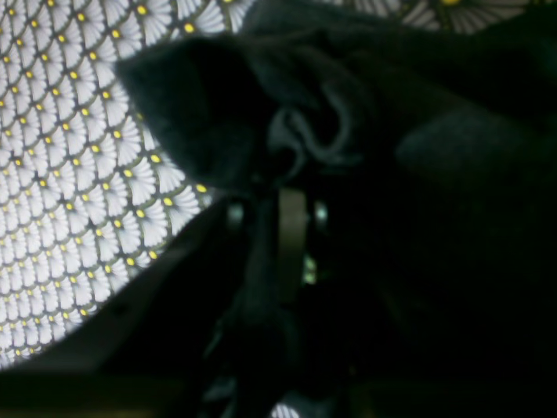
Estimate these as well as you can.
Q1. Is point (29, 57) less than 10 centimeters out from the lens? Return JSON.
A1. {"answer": false}

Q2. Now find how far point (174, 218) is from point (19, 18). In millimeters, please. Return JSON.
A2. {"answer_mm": 204}

